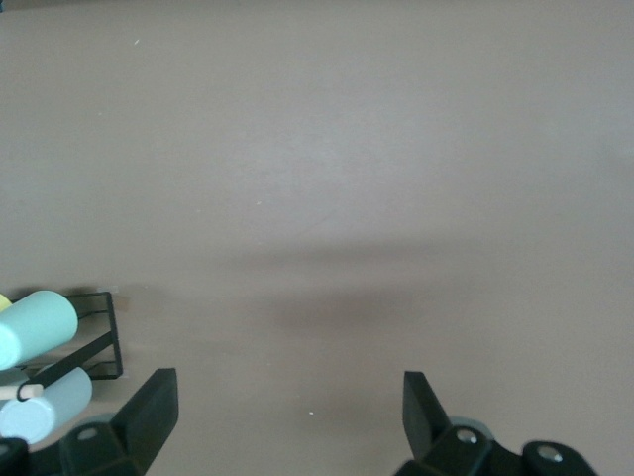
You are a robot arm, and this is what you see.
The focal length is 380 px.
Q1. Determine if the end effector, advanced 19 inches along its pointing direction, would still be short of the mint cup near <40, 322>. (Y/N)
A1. N

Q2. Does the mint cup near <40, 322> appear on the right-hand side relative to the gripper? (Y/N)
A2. N

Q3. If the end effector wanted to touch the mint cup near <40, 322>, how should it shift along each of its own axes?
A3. left by 12.2 inches / down by 2.7 inches / forward by 10.7 inches

